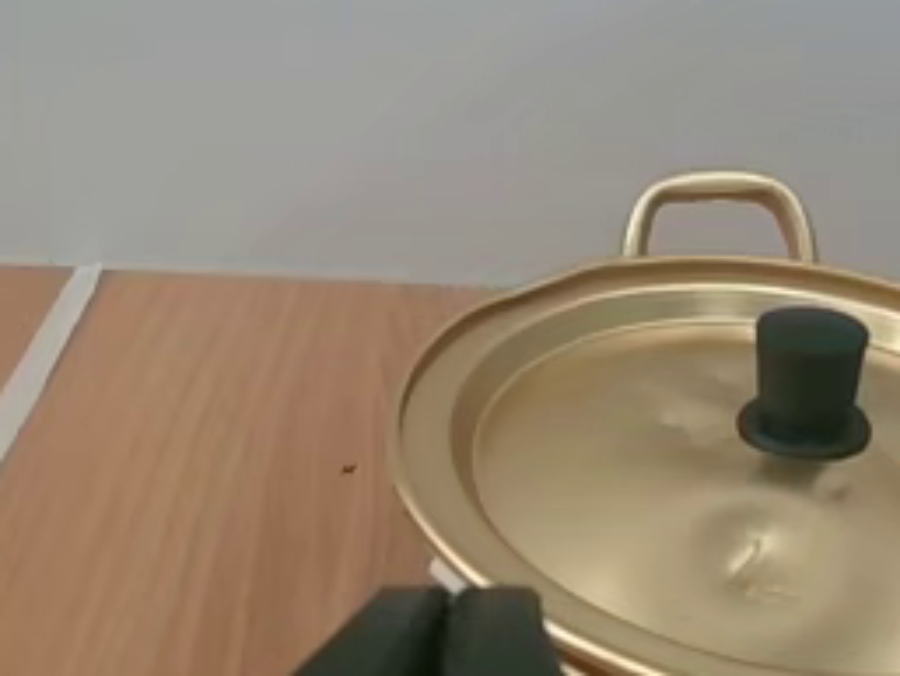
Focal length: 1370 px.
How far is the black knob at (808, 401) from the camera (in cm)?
28.2
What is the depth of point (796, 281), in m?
0.355
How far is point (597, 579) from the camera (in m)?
0.251
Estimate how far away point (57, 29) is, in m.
0.448
